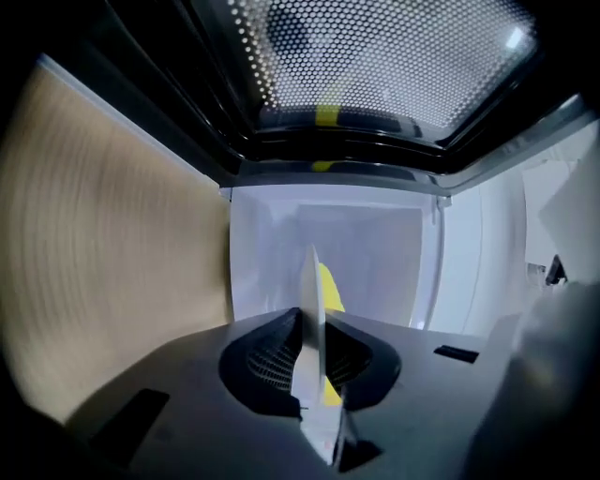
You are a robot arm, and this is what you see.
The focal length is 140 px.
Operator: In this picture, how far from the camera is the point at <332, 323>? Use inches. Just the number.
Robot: 3.0
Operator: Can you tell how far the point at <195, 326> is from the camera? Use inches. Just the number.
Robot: 3.5
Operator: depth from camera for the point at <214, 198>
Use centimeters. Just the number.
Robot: 11.5
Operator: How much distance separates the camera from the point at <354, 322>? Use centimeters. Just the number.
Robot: 7.2
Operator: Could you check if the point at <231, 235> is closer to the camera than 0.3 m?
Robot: yep
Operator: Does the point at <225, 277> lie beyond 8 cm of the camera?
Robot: yep
